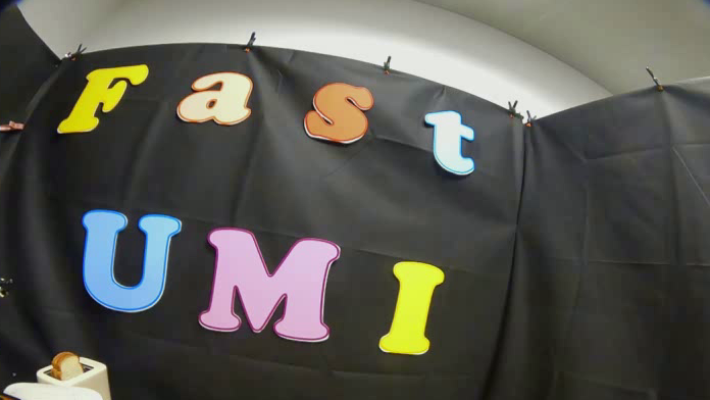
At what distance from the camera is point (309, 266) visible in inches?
32.78

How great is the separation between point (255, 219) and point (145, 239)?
320 millimetres

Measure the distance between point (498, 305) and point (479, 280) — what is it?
4.86 inches

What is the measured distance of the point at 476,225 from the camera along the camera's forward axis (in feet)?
3.299

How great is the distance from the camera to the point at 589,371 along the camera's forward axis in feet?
1.910

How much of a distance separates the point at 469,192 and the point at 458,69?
695mm

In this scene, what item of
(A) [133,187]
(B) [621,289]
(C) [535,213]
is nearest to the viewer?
(B) [621,289]

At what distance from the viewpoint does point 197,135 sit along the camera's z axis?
0.867 metres

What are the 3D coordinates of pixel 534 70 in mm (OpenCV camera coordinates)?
(942, -877, 1466)

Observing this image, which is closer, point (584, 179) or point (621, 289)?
point (621, 289)

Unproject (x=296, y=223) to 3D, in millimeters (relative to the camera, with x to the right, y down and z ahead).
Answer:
(-156, 69, 860)

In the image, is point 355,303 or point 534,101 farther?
point 534,101

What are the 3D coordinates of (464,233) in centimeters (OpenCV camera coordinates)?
(34.4, 10.8, 98.3)

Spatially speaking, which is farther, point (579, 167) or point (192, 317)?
point (579, 167)

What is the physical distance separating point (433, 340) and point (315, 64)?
1084 mm

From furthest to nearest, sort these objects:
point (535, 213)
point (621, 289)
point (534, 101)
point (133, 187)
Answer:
point (534, 101) > point (535, 213) > point (133, 187) > point (621, 289)

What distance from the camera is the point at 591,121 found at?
922mm

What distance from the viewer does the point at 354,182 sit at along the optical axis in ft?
3.100

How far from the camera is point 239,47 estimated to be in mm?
991

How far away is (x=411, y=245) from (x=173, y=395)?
0.849 m

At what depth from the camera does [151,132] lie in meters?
0.832

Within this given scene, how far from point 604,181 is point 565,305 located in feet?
1.528

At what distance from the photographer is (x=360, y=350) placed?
2.606 ft
